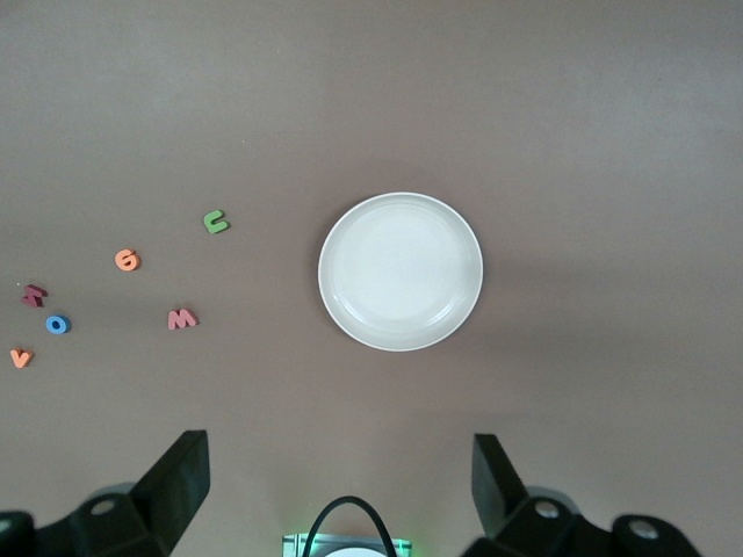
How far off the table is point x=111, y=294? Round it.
0.00 metres
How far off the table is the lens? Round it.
0.55 metres
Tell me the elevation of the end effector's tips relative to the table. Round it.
0.40 metres
